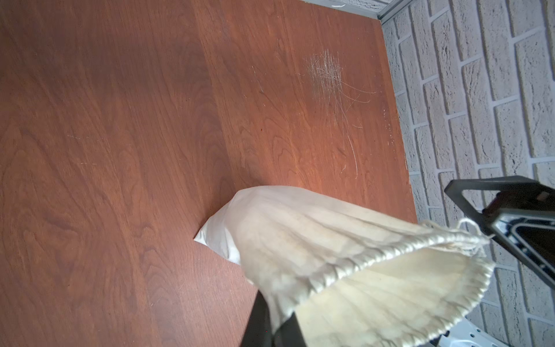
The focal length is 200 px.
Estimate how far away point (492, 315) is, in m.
0.574
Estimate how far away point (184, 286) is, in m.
0.319
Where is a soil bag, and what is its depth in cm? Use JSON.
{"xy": [363, 265], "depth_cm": 8.6}
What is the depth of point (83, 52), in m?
0.280
